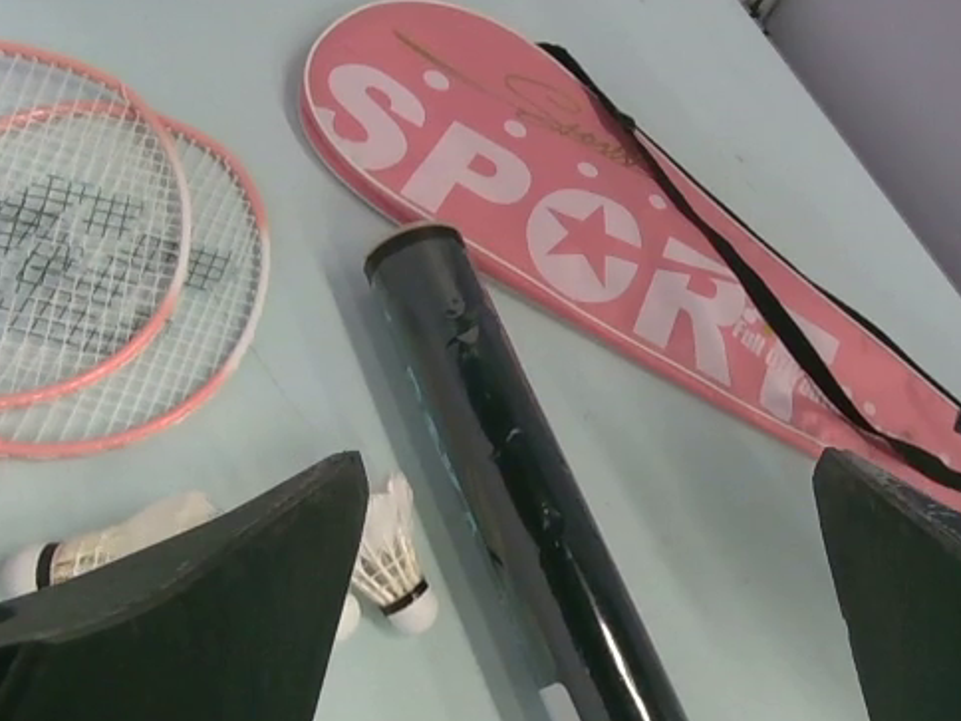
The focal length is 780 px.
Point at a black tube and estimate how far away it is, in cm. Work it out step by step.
Position in the image: (503, 461)
Endpoints: (492, 563), (591, 517)
Size in the image = √((591 − 492)² + (563 − 517)²) = 109 px
True size ≈ 6.0 cm
Distance = focal length × true size / size in the image = 780 × 6.0 / 109 = 42.9 cm
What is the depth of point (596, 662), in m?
0.397
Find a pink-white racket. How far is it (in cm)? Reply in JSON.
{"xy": [70, 199], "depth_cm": 44.8}
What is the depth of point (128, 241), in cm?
45.1
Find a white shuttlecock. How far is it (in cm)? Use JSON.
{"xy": [40, 567], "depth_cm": 34.7}
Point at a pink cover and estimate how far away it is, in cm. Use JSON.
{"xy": [445, 120], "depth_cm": 59.3}
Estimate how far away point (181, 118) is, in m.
0.516
